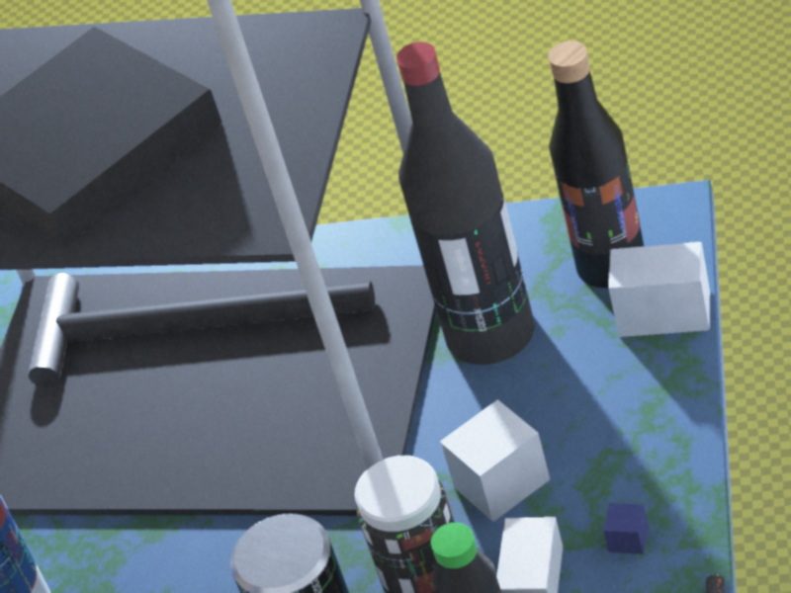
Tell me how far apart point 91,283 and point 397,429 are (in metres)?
0.357

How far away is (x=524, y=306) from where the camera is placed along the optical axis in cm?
191.4

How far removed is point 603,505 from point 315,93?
383 mm

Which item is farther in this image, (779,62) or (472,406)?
(779,62)

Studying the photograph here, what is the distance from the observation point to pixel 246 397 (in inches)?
76.74

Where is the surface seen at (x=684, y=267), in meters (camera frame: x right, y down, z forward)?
(0.230, -0.023, 1.877)

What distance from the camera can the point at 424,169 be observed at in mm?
1794

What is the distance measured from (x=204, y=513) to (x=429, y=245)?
28.0 cm

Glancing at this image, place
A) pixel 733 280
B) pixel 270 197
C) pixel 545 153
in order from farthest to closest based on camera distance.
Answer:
pixel 545 153 → pixel 733 280 → pixel 270 197

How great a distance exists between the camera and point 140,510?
1.889 metres

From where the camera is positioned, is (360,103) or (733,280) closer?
(733,280)

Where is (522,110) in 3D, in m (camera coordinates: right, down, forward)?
(0.166, -0.244, 3.087)

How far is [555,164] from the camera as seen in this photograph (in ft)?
6.180

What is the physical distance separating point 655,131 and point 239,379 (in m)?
1.168

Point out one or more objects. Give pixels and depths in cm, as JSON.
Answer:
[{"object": "jar", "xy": [401, 521], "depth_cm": 165.9}, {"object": "hammer", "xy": [167, 317], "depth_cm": 200.4}]

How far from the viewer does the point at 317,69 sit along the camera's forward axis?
5.821ft

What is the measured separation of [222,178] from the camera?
1710 mm

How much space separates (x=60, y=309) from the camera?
2036 mm
